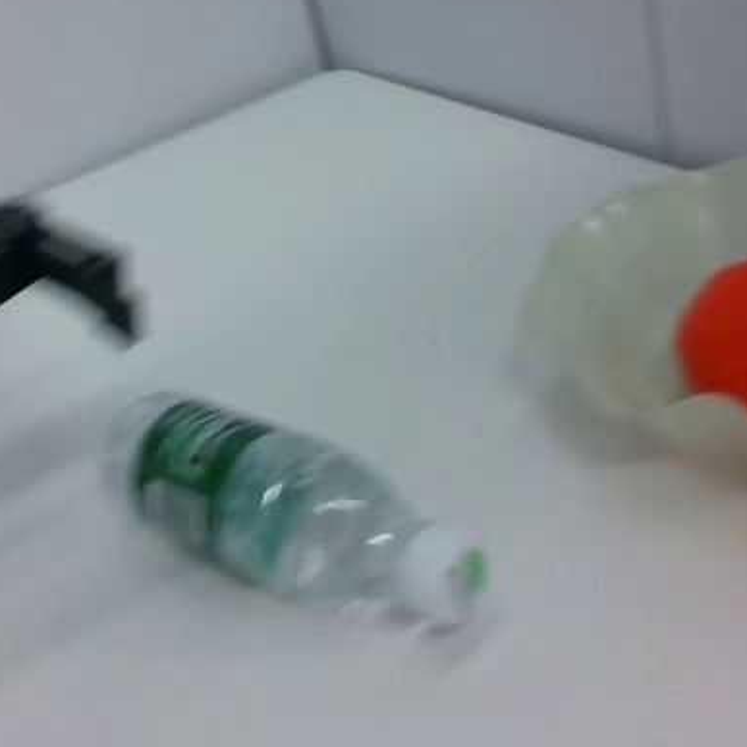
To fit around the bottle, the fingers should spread 6.2 centimeters.
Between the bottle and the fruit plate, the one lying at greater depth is the fruit plate.
